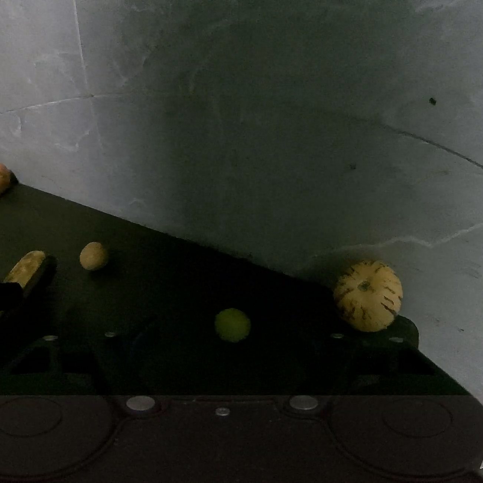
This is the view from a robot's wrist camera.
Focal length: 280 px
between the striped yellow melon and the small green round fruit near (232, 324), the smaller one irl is the small green round fruit.
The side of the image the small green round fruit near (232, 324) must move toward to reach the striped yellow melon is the right.
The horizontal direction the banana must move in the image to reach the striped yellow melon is right.
